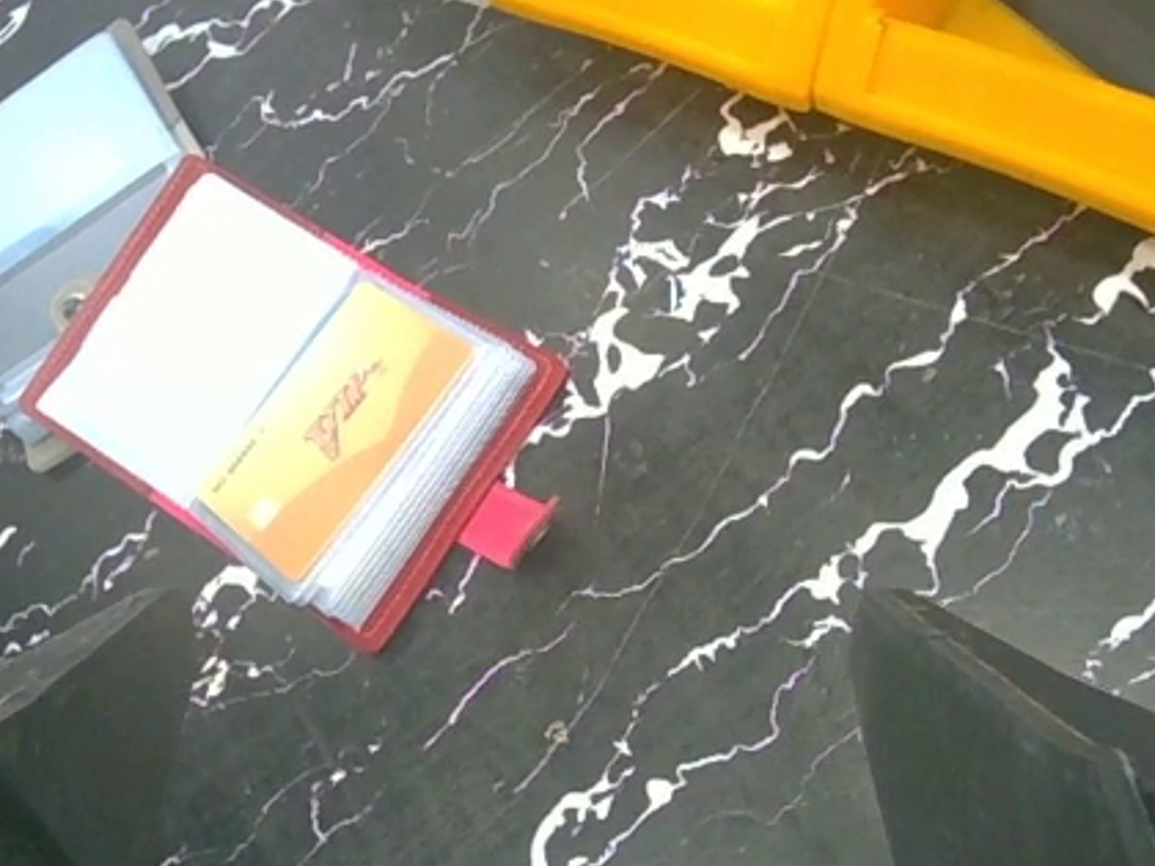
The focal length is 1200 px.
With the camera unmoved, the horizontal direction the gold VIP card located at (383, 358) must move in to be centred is right.
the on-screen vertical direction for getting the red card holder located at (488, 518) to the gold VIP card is up
